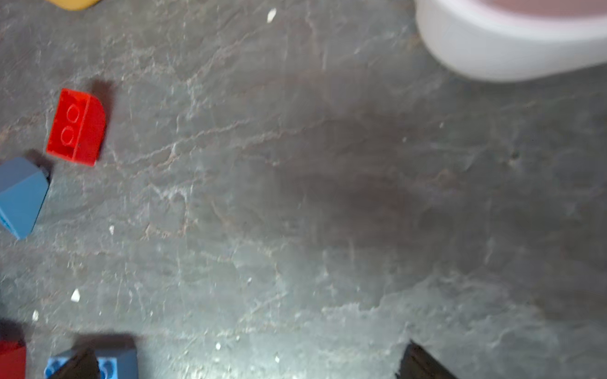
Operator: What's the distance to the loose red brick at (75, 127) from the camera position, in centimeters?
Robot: 20.7 centimeters
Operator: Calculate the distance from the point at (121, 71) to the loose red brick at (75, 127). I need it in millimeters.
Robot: 55 millimeters
